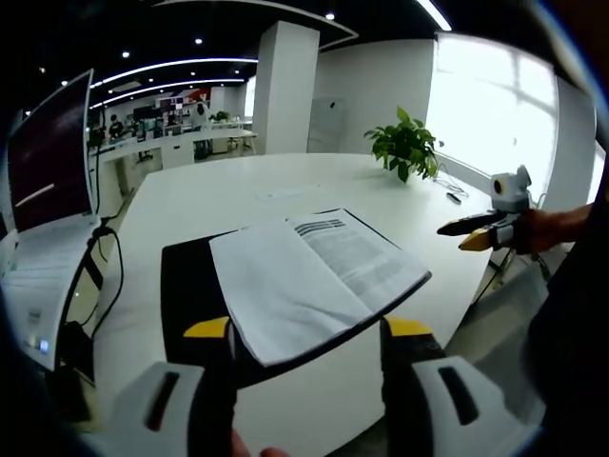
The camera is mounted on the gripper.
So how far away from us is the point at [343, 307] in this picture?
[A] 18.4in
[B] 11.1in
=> B
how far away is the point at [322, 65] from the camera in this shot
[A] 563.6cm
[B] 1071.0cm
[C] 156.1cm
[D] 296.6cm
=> D
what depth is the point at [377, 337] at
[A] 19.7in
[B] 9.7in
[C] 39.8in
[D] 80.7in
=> B
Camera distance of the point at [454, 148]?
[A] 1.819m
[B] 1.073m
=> A
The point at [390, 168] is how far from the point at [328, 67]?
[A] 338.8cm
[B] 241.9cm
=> A
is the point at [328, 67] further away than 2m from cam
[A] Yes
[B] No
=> A
